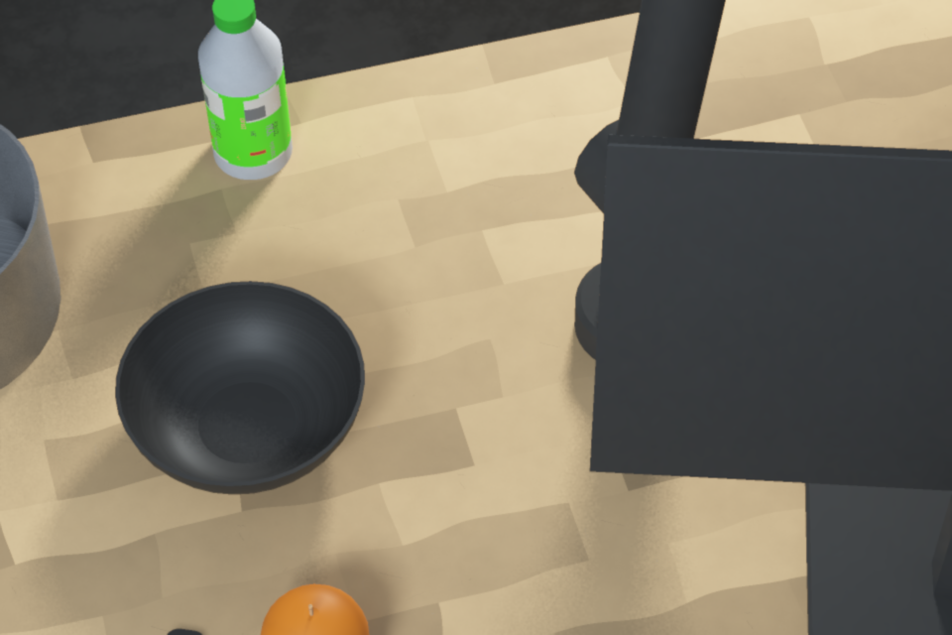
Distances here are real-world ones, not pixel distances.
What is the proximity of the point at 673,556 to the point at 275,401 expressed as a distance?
304 mm

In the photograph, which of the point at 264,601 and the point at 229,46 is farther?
the point at 229,46

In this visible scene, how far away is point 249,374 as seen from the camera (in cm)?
162.4

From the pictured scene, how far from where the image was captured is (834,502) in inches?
60.98

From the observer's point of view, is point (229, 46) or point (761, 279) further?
point (229, 46)

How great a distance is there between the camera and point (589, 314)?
1.61 meters

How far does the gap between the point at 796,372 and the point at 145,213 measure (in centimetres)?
58.1

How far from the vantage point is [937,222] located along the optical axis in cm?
123.9

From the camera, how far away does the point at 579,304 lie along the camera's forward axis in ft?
5.32

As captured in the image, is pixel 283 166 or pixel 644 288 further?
pixel 283 166

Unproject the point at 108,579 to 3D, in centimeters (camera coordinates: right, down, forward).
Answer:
(-24.7, 17.7, 153.0)

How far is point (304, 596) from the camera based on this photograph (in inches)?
57.04

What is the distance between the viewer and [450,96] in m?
1.79

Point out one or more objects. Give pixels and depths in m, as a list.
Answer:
- bottle (245, 92): 1.660 m

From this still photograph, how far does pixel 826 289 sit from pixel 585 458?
0.34m

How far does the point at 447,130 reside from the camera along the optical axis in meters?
1.77

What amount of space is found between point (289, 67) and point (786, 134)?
1355 millimetres

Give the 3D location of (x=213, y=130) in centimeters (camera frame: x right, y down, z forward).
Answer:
(-19.8, -14.1, 171.2)
